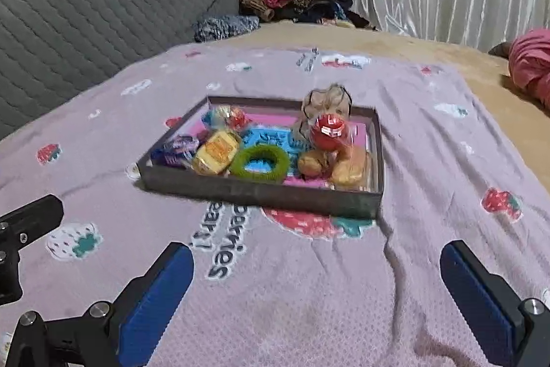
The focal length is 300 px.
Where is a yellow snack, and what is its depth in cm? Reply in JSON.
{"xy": [214, 156], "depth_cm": 35.5}
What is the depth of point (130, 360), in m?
0.053
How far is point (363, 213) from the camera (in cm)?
32.1
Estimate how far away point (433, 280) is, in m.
0.235
